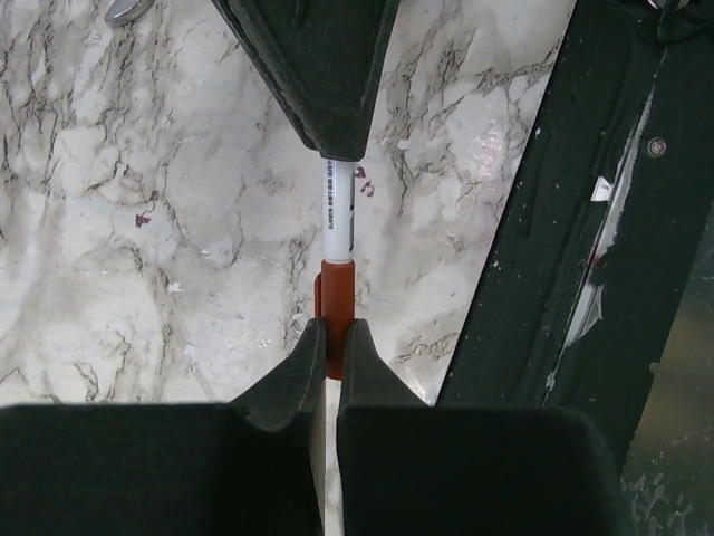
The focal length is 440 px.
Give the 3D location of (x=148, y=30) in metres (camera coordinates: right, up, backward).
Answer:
(-0.130, 0.149, -0.266)

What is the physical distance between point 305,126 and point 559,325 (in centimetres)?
22.2

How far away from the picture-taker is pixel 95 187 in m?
0.265

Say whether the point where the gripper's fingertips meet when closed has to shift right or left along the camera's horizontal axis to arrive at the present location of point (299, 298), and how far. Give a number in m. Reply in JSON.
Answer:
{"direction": "left", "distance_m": 0.031}

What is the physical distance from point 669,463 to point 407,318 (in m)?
0.191

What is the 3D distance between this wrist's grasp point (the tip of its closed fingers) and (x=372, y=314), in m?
0.123

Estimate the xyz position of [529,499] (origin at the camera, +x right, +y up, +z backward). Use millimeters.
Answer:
(12, -16, -30)

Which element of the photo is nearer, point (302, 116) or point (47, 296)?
point (302, 116)

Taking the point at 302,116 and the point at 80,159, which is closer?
the point at 302,116

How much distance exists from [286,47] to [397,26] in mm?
194

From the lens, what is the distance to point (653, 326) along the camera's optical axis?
10.77 inches

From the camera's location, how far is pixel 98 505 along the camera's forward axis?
0.030 metres

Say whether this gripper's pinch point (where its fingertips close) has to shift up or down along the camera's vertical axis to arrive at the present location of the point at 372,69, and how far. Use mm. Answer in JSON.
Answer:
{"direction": "up", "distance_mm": 73}

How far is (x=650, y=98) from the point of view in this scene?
27.3cm

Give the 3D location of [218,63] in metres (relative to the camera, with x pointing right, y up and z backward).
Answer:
(-0.088, 0.129, -0.267)

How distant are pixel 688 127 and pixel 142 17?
0.348 metres

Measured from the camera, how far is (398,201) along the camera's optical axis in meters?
0.271

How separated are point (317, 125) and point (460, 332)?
190 mm

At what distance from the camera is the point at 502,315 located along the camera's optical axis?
0.901 feet

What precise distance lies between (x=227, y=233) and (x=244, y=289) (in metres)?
0.036

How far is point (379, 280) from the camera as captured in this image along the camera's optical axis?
27.1cm

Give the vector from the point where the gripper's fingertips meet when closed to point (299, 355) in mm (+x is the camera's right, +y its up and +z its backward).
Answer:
(-8, -1, 42)

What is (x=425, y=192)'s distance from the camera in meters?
0.272

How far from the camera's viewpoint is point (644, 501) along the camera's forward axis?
0.274 m
